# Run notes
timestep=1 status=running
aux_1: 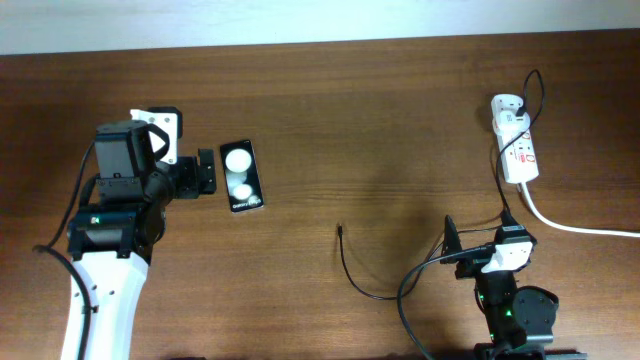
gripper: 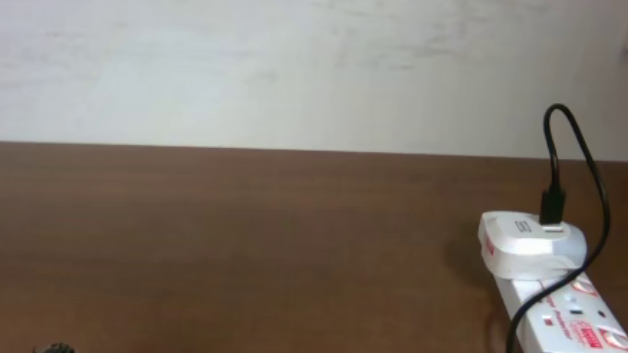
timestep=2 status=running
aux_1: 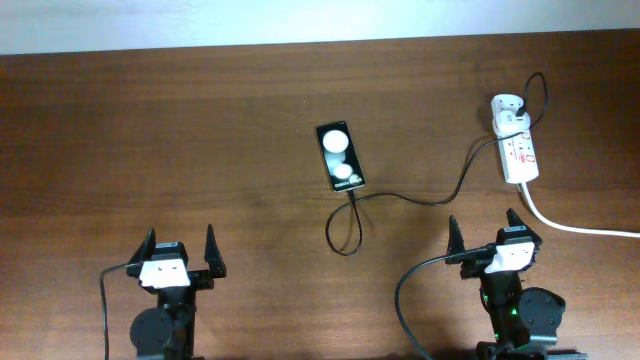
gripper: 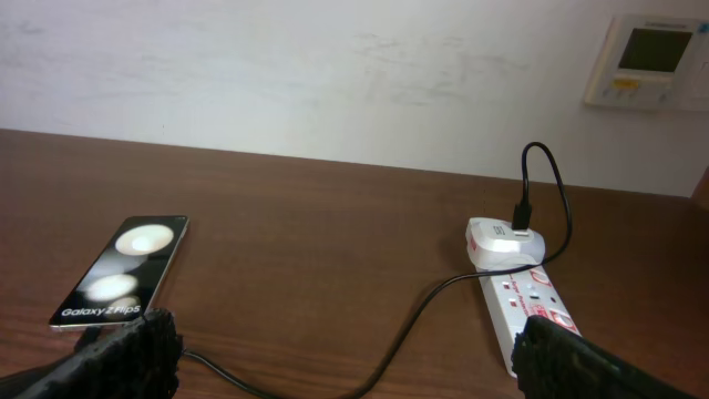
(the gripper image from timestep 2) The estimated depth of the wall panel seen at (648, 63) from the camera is 51.0 centimetres.
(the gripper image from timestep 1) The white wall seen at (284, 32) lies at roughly 56.6 centimetres from the camera.
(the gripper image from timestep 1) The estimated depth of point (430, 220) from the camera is 47.5 centimetres.
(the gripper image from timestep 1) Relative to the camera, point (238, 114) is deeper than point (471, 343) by 29.0 centimetres.
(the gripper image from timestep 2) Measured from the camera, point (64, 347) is 27.5 centimetres away.
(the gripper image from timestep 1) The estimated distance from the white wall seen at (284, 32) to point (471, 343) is 40.5 centimetres.
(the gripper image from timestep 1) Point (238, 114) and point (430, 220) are 28.7 centimetres apart.
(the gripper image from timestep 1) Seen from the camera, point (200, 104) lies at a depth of 61.1 centimetres.
